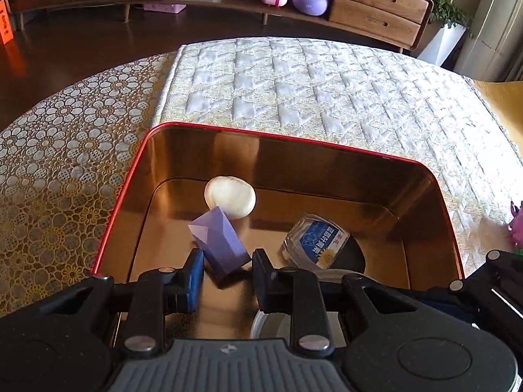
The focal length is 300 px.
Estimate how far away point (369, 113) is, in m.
0.291
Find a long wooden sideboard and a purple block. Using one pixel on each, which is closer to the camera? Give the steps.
Long wooden sideboard: at (381, 7), depth: about 113.5 cm
Purple block: at (214, 233), depth: about 15.6 cm
Compare the depths: 15.6 < 113.5
Closer to the camera: purple block
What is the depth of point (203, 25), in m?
1.452
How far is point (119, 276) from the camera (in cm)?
14.2
